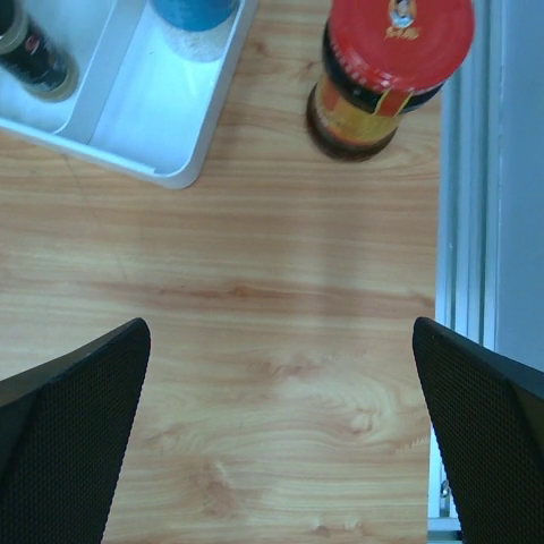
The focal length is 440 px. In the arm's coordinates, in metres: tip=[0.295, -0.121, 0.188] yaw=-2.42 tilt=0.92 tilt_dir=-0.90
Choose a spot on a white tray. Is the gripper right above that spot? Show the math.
White tray: at (139, 116)
Going straight down, the gripper lands at: (268, 311)
Gap right in the picture ≈ -0.095 m
Gap up in the picture ≈ 0.141 m
Picture right, in the arm's axes = (cos(yaw), sin(yaw)) = (cos(-2.42), sin(-2.42)) = (-0.751, -0.661)
Picture up, in the arm's axes = (-sin(yaw), cos(yaw)) = (0.661, -0.751)
Move = gap right × picture right + gap up × picture up = -0.095 × (-0.751, -0.661) + 0.141 × (0.661, -0.751) = (0.165, -0.043) m
Goal = tip + move = (0.295, -0.121) + (0.165, -0.043) = (0.460, -0.164) m
Distance to move = √(0.165² + (-0.043)²) = 0.171 m
Lined up (within 0.02 m)? 0.171 ≥ 0.02, so no
